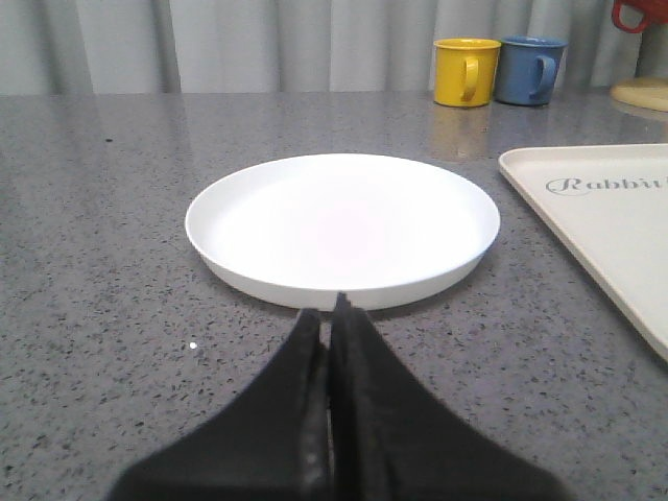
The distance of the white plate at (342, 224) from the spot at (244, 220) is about 63 mm.
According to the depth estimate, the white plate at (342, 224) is 328 mm from the camera.
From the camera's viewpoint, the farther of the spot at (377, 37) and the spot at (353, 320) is the spot at (377, 37).
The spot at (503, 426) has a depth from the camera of 182 mm.
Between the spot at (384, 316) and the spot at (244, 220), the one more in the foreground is the spot at (384, 316).
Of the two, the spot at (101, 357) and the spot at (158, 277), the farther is the spot at (158, 277).
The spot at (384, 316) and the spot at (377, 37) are 510 mm apart.
